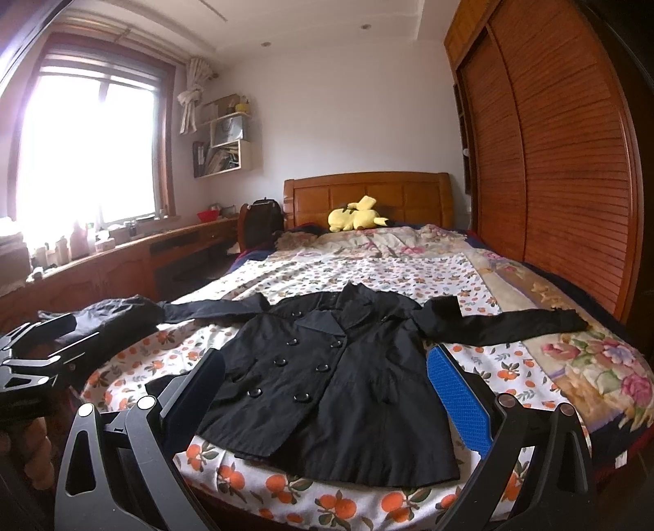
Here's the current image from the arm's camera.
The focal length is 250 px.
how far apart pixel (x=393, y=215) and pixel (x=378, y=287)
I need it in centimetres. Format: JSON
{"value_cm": 131.8}
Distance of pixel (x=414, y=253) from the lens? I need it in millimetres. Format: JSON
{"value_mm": 1394}
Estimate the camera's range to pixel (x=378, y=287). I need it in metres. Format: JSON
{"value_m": 0.910}
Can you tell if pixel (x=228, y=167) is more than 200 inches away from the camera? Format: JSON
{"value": false}
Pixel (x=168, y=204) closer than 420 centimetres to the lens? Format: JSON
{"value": true}
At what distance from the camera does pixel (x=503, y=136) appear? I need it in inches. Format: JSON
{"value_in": 39.2}
